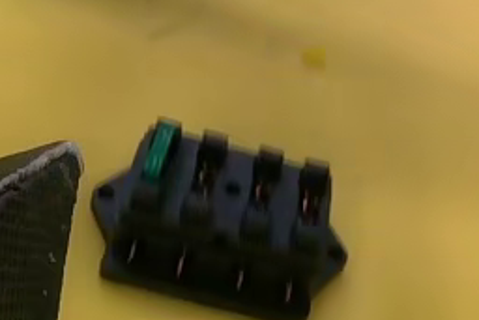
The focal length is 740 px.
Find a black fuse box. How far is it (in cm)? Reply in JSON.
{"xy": [217, 225], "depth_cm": 21.1}
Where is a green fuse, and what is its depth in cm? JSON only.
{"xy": [167, 131], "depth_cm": 21.8}
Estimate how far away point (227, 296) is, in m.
0.216
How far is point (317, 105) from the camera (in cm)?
28.8
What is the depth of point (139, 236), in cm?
21.4
